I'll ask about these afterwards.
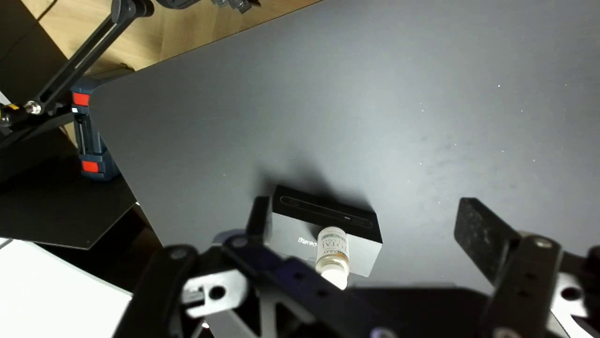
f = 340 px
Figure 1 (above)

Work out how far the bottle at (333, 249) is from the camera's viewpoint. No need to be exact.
505 millimetres
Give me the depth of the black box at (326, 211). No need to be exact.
616 millimetres
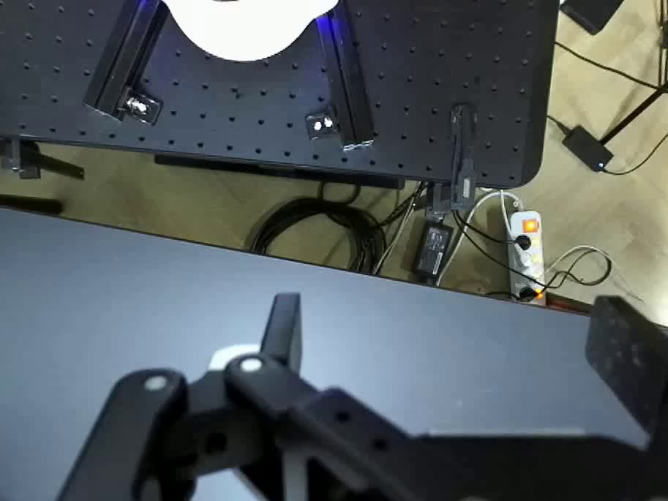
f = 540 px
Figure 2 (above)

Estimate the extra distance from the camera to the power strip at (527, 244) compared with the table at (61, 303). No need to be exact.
795 millimetres
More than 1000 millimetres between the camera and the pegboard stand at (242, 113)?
Nope
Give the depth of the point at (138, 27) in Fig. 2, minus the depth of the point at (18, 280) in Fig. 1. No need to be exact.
-585 millimetres
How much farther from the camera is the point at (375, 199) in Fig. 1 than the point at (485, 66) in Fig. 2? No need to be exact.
92 millimetres
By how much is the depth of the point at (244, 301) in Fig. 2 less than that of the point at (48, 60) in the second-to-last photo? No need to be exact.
806 millimetres
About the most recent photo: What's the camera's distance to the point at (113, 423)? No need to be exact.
96 millimetres
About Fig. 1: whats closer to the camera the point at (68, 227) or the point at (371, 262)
The point at (371, 262)
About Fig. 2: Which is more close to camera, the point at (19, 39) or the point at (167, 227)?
The point at (19, 39)
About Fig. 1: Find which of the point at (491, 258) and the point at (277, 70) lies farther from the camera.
The point at (277, 70)
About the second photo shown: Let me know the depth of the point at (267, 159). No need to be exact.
569 millimetres
